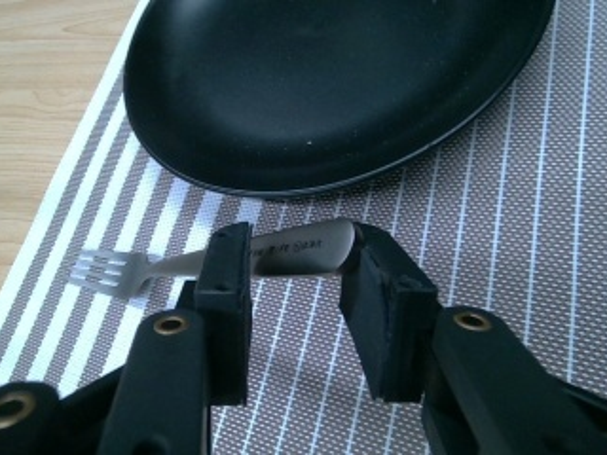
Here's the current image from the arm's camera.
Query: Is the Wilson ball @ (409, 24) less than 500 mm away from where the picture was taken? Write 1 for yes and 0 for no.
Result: Not in frame
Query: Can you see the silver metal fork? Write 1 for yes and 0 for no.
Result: 1
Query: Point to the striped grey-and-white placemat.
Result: (526, 190)
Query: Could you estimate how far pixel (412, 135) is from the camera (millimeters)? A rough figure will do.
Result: 169 mm
